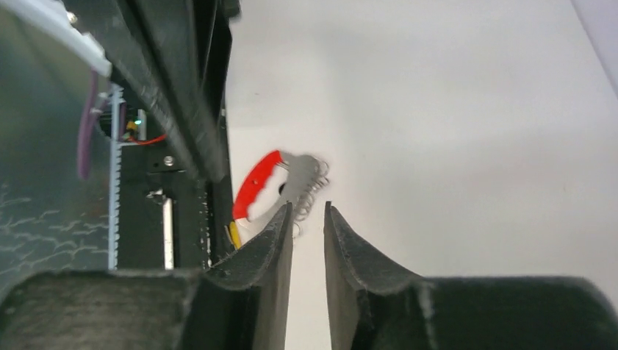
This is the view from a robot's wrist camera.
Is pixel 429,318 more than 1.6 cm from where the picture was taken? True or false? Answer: true
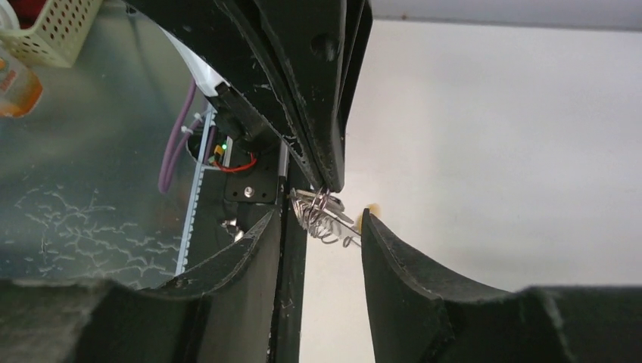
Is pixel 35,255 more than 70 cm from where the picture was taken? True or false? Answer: false
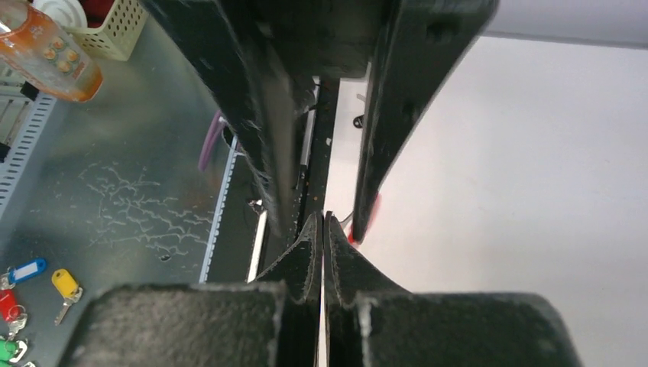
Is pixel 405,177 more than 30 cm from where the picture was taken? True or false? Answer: true
